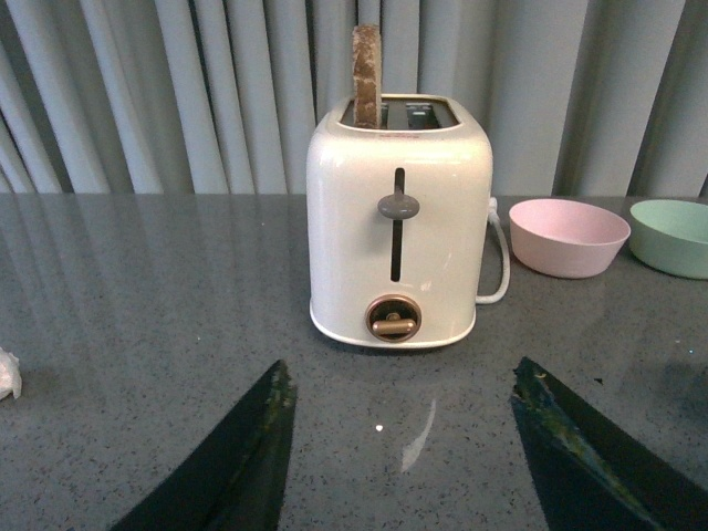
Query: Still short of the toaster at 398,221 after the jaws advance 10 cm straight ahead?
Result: Yes
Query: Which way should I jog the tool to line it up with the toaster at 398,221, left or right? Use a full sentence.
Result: The toaster at 398,221 lies to the gripper's right.
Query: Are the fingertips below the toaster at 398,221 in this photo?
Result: Yes.
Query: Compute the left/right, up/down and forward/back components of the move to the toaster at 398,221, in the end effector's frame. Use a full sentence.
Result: It's 1.9 cm right, 4.1 cm down and 17.5 cm forward in the gripper's frame.
